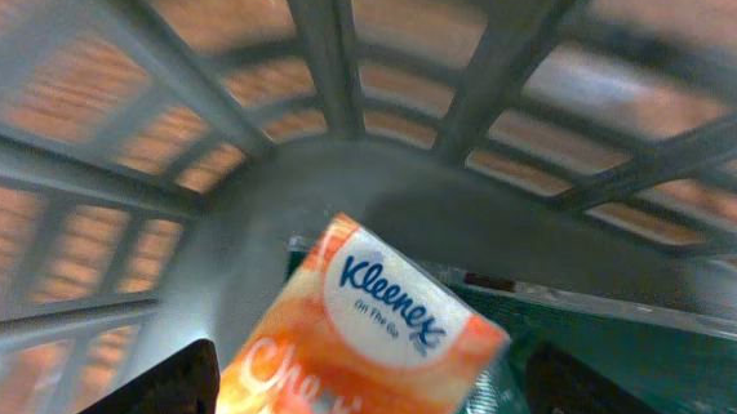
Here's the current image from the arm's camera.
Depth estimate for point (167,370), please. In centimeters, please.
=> 7.6 centimeters from the camera.
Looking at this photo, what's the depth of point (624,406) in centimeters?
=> I'd estimate 6.2 centimeters.
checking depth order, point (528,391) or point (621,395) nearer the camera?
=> Point (621,395).
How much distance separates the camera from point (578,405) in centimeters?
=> Maybe 7.0 centimeters.
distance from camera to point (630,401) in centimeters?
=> I'd estimate 6.4 centimeters.
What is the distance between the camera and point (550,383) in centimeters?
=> 8.1 centimeters, roughly.
